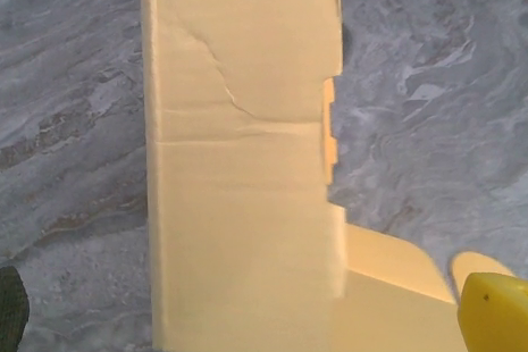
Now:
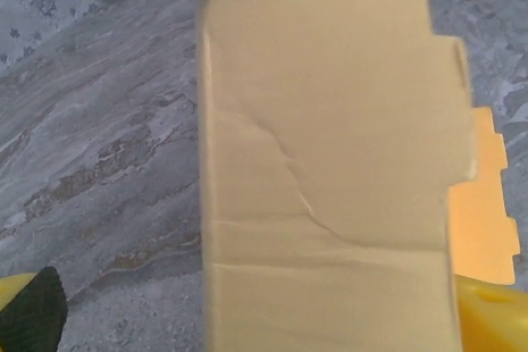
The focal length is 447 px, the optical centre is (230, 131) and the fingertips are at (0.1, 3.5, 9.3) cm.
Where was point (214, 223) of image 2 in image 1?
[157, 112]
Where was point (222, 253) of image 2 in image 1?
[164, 134]
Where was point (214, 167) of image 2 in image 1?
[157, 69]
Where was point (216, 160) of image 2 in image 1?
[159, 64]
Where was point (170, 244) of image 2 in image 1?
[110, 206]
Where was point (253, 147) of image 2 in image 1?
[190, 53]
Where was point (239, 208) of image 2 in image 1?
[178, 99]
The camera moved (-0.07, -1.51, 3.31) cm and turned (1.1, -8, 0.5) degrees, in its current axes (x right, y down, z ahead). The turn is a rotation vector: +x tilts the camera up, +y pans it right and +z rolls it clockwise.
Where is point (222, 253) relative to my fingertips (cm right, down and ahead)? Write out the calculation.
Same point in image 1: (164, 134)
Lens distortion: small
With the camera's turn undone = (164, 134) rotated by (-1.1, 8, -0.5) degrees = (227, 143)
Parallax in y = 143 - 253 = -110 px
Pixels from centre = 143 - 131 = 12 px
Depth = (focal length * move down - pixels from centre * move ahead) / parallax = (447 * (-1.51) - 12 * 3.31) / (-110) = (-674.97 - 39.72) / (-110) = -714.69 / (-110) = 6.5 cm
Right of the camera = (x - centre x) * depth / focal length = (222 - 230) * 6.5 / 447 = -0.1 cm
Down from the camera = (y - centre y) * depth / focal length = (253 - 131) * 6.5 / 447 = 1.8 cm
Offset = (right, down, depth) - fingertips = (-0.1, 1.8, 6.5) - (0.1, 3.5, 9.3) = (-0.2, -1.7, -2.8) cm
Between the fingers? no
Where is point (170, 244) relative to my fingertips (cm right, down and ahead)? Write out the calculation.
Same point in image 1: (110, 206)
Lens distortion: small
With the camera's turn undone = (110, 206) rotated by (-1.1, 8, -0.5) degrees = (175, 213)
Parallax in y = 213 - 244 = -31 px
Pixels from centre = 213 - 131 = 82 px
Depth = (focal length * move down - pixels from centre * move ahead) / parallax = (447 * (-1.51) - 82 * 3.31) / (-31) = (-674.97 - 271.42) / (-31) = -946.39 / (-31) = 30.5 cm
Right of the camera = (x - centre x) * depth / focal length = (170 - 230) * 30.5 / 447 = -4.1 cm
Down from the camera = (y - centre y) * depth / focal length = (244 - 131) * 30.5 / 447 = 7.7 cm
Offset = (right, down, depth) - fingertips = (-4.1, 7.7, 30.5) - (0.1, 3.5, 9.3) = (-4.2, 4.2, 21.2) cm
Between the fingers? no
